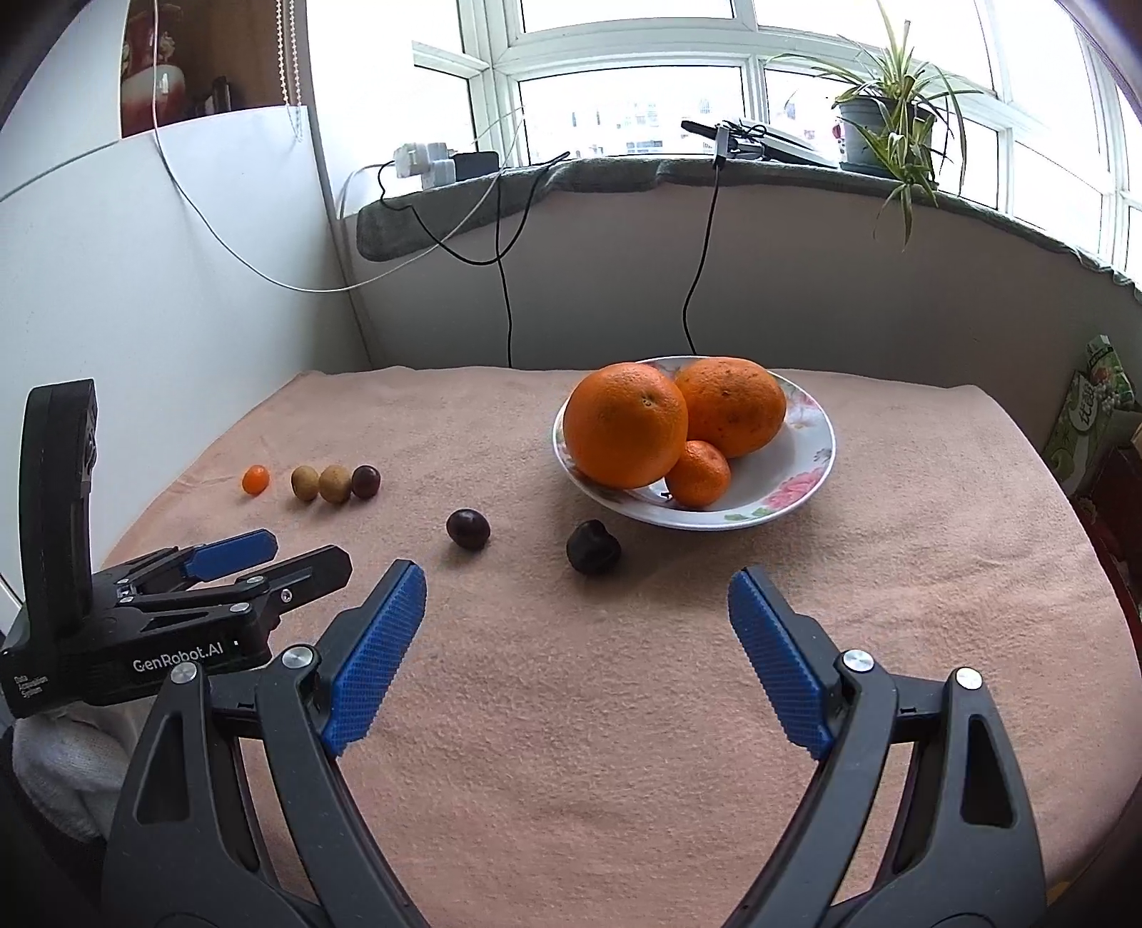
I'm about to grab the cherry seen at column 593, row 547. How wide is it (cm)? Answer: 2.8
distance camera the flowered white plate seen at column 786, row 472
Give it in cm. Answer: 23.8
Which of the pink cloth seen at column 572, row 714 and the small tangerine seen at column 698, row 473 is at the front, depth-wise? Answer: pink cloth
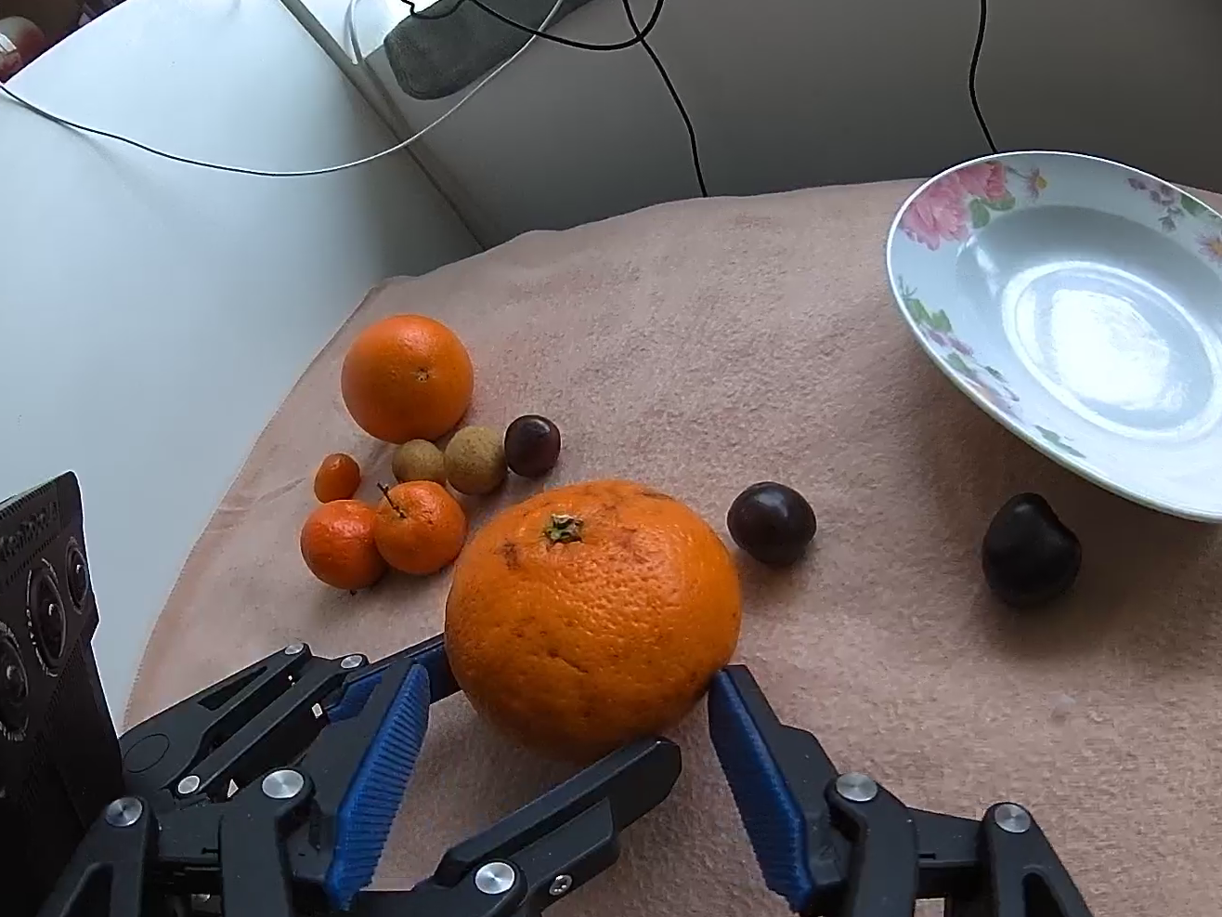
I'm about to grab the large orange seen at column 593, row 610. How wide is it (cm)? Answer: 6.8
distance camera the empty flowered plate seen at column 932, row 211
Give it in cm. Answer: 15.6
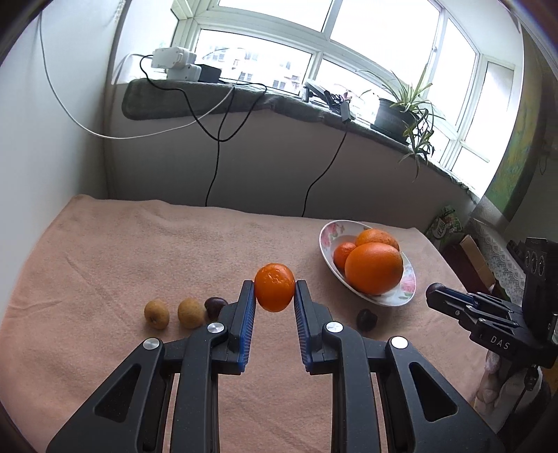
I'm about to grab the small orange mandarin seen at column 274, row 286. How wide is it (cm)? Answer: 2.2
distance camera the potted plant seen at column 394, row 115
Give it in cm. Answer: 50.4
